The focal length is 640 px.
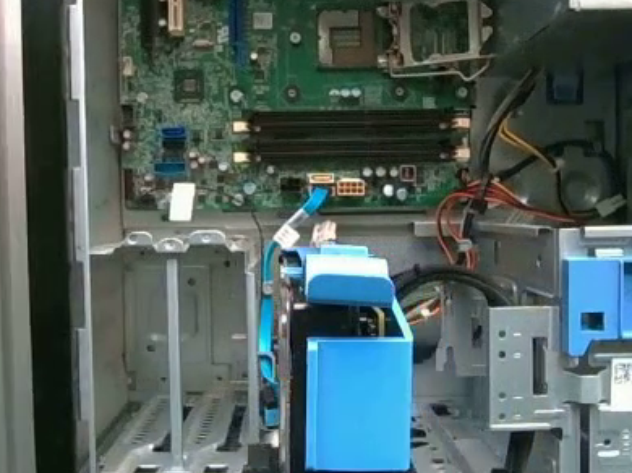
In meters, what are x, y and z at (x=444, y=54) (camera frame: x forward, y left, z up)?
(0.444, -0.088, 0.126)

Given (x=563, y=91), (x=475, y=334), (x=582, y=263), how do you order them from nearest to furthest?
(x=582, y=263)
(x=475, y=334)
(x=563, y=91)

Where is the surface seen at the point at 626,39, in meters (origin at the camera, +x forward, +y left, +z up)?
(0.369, -0.176, 0.112)

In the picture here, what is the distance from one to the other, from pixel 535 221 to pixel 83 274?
28.1cm

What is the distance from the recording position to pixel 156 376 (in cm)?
46.3

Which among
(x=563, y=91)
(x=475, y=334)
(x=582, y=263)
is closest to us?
(x=582, y=263)

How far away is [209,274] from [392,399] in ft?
1.157

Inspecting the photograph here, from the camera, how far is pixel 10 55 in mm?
455

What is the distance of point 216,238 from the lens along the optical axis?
0.308m

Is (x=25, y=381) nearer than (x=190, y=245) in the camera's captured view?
No

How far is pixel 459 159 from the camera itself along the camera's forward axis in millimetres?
450

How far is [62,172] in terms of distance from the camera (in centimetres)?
28.8

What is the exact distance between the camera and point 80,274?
0.297 meters

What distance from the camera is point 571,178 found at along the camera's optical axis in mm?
465

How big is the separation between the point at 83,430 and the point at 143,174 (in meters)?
0.197

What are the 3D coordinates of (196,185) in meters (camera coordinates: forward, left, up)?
(0.444, 0.083, 0.036)

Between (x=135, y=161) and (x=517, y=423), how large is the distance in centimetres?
29.5

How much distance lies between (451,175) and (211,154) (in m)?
0.168

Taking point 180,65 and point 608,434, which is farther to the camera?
point 180,65

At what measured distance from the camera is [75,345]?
295mm

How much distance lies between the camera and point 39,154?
0.942 feet

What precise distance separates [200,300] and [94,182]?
121 millimetres
